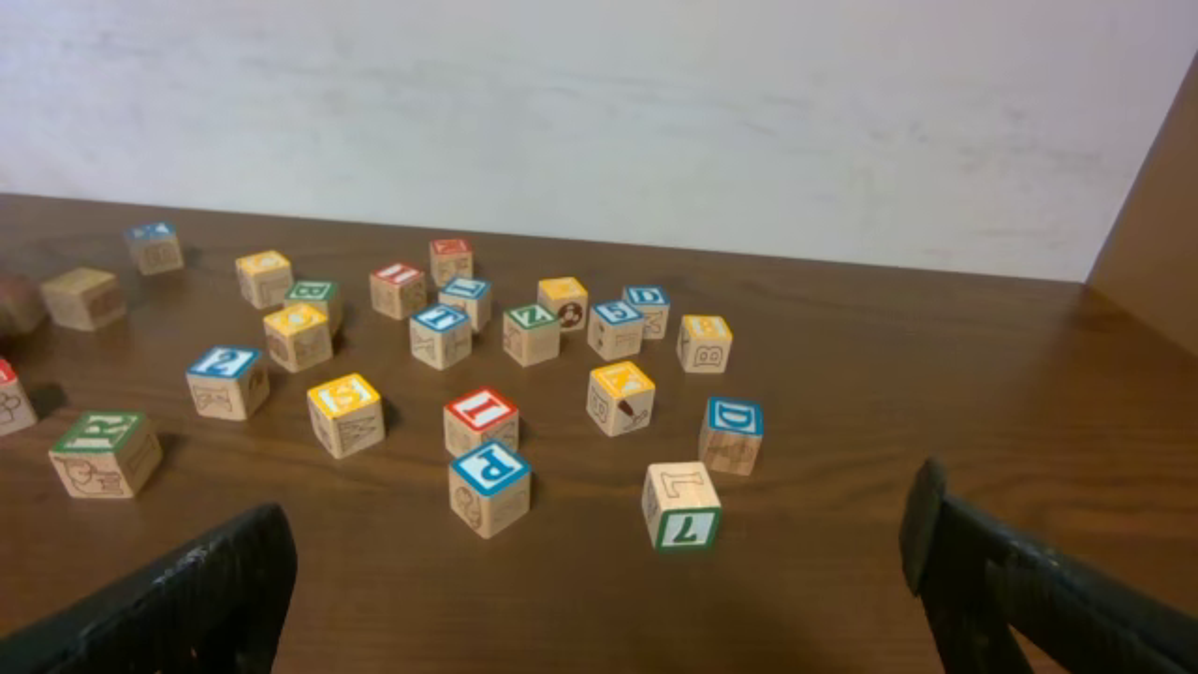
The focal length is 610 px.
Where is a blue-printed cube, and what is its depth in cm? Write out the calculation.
Location: (734, 420)
Endpoints: (725, 470), (737, 402)
Size in the image = √((737 − 725)² + (470 − 402)²) = 69 px
Actual size ≈ 4.0 cm
Depth = focal length × actual size / size in the image = 610 × 4.0 / 69 = 35.4 cm
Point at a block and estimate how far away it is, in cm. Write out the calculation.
Location: (489, 470)
Endpoints: (460, 516), (520, 457)
Size in the image = √((520 − 460)² + (516 − 457)²) = 84 px
Actual size ≈ 4.1 cm
Depth = focal length × actual size / size in the image = 610 × 4.1 / 84 = 29.8 cm
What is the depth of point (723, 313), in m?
0.521
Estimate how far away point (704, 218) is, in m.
0.618
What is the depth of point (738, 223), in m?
0.622
